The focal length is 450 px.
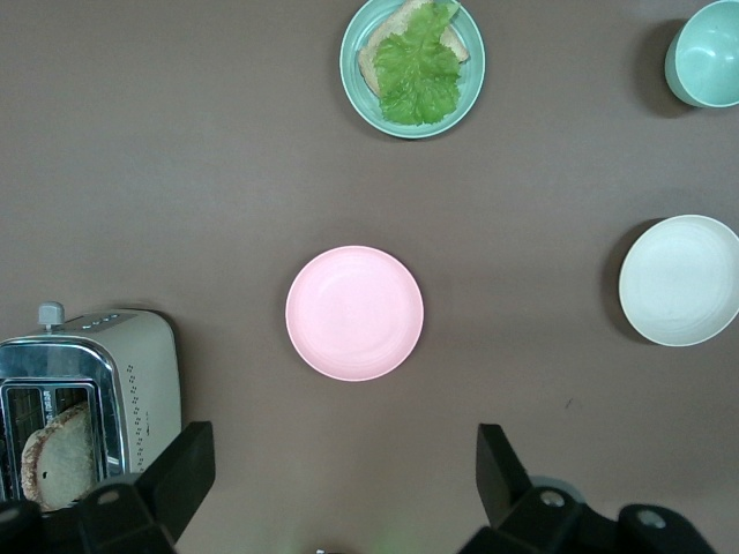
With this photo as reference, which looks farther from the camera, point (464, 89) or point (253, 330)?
point (253, 330)

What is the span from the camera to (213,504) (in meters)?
0.704

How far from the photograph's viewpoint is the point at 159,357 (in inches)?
23.75

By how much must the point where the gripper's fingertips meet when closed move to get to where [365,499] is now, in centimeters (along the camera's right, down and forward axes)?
(-0.2, 28.5, 54.7)

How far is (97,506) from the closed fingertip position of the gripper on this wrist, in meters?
0.083

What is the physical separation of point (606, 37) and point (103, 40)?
70.1 centimetres

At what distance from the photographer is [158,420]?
1.935 ft

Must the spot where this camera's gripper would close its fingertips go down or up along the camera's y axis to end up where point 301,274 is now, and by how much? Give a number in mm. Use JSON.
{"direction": "up", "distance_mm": 74}

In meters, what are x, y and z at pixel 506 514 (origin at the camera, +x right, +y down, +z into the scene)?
(0.034, 0.060, 0.115)

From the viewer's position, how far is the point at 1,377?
0.489m

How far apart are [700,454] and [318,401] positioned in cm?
62.1

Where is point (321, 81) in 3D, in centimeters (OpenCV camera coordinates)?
(-7.2, -28.1, 62.4)

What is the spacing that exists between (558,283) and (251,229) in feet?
1.521

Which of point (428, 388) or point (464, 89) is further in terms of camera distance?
point (428, 388)

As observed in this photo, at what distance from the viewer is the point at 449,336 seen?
0.680m

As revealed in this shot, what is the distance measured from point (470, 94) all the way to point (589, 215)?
9.84 inches

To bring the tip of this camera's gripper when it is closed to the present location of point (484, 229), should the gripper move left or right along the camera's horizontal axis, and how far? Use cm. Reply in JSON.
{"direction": "right", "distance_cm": 17.4}

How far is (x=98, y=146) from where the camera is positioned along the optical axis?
2.050ft

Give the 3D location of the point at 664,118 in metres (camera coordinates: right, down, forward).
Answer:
(0.424, -0.239, 0.646)

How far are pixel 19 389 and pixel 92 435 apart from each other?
94mm

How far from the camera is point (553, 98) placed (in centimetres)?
63.8

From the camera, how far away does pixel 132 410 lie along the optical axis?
0.525m

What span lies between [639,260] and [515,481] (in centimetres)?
64.7

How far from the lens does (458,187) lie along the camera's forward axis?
0.650 meters

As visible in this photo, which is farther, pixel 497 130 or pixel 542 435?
pixel 542 435
